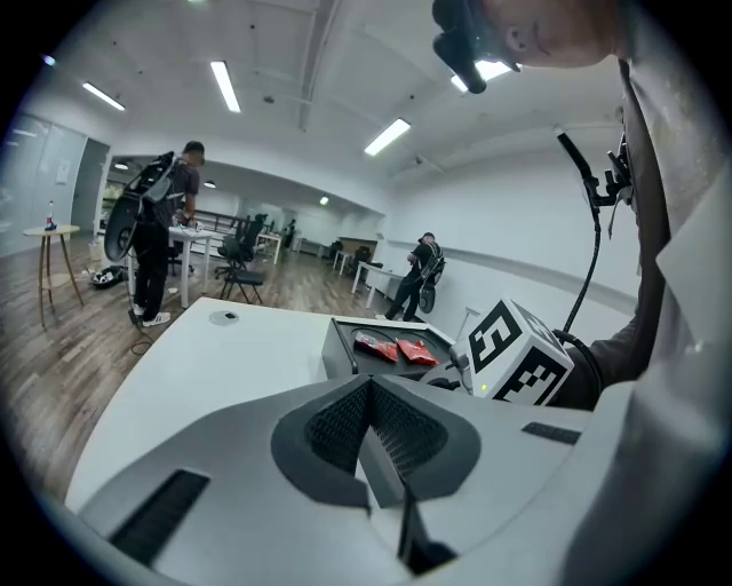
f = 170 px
Q1. Estimate the distance between the camera and point column 471, row 283. Use a full sentence.
A1. Along the camera's viewing axis, point column 471, row 283 is 238cm out.

Q2. If I'm looking through this camera, how far away is point column 344, row 148? Use a full sentence.
A2. Point column 344, row 148 is at a depth of 345cm.

Q3. Point column 507, row 221 and point column 422, row 356: which is further from the camera? Use a full sentence.
A3. Seen from the camera, of point column 507, row 221 and point column 422, row 356 the further one is point column 507, row 221.

Q4. Looking from the camera, how much further away is point column 386, row 190 than point column 443, row 174? Use a full sentence.
A4. Point column 386, row 190 is more remote from the camera than point column 443, row 174 by 129cm.

Q5. Range to point column 275, row 276? Use a full sentence.
A5. In this image, the depth of point column 275, row 276 is roughly 321cm.

